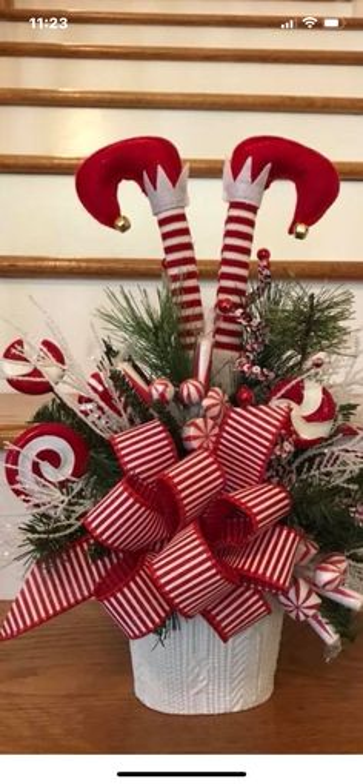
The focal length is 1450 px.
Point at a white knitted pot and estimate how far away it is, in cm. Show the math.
Pixel: (206, 667)
Edge pixels: (134, 680), (277, 655)
Apparent size = √((277 - 134)² + (680 - 655)²) = 145 px
Actual size ≈ 16.5 cm
Depth = focal length · actual size / apparent size = 1450 · 16.5 / 145 = 165.0 cm
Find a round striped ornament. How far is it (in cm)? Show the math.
Pixel: (300, 600)
Edge pixels: (293, 578), (306, 620)
Apparent size = √((306 - 293)² + (620 - 578)²) = 44 px
Actual size ≈ 4.8 cm
Depth = focal length · actual size / apparent size = 1450 · 4.8 / 44 = 158.2 cm
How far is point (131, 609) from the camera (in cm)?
157.0
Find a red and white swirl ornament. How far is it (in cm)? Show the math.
Pixel: (45, 458)
Edge pixels: (6, 475), (82, 440)
Apparent size = √((82 - 6)² + (475 - 440)²) = 84 px
Actual size ≈ 9.2 cm
Depth = focal length · actual size / apparent size = 1450 · 9.2 / 84 = 158.8 cm
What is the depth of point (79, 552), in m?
1.63
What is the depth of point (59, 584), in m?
1.63
